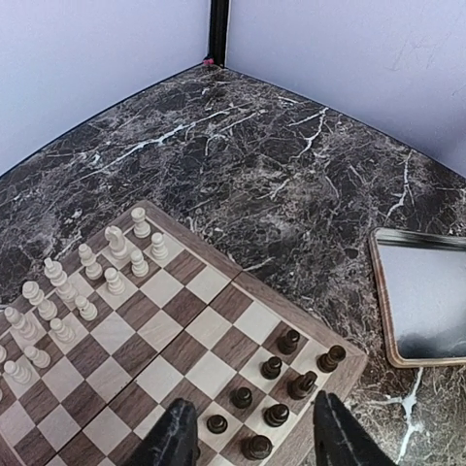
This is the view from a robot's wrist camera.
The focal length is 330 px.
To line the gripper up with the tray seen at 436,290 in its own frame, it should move 0.217 meters to the right and 0.113 meters down.
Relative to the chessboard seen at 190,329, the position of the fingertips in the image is lower.
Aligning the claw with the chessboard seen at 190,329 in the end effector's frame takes 0.052 meters to the left and 0.097 meters down.
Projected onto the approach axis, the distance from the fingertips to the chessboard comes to 0.153 meters.
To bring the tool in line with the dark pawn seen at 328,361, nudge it right.
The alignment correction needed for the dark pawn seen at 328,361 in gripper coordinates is 0.061 meters to the right and 0.107 meters down.
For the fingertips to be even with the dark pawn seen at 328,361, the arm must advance 0.124 meters.
